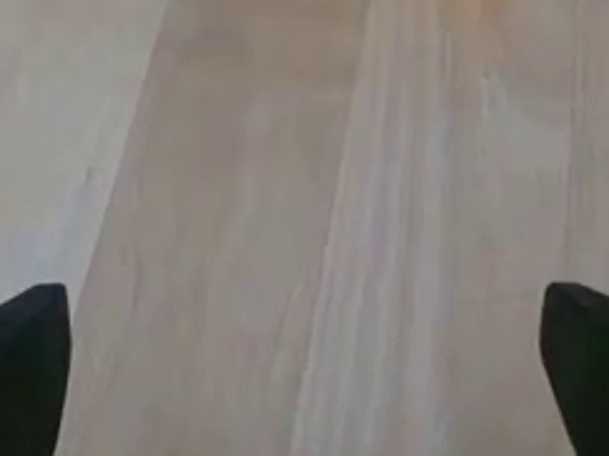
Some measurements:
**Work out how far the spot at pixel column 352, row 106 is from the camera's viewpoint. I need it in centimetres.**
Its depth is about 17.8 centimetres.

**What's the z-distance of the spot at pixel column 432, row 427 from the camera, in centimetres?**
The spot at pixel column 432, row 427 sits about 15.1 centimetres away.

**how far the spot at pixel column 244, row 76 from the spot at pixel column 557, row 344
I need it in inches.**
My estimate is 3.9 inches.

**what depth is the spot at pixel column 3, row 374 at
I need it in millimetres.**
Maybe 83 millimetres.

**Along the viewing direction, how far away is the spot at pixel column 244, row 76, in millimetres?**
It's roughly 182 millimetres from the lens.

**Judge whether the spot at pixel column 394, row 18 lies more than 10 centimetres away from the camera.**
yes

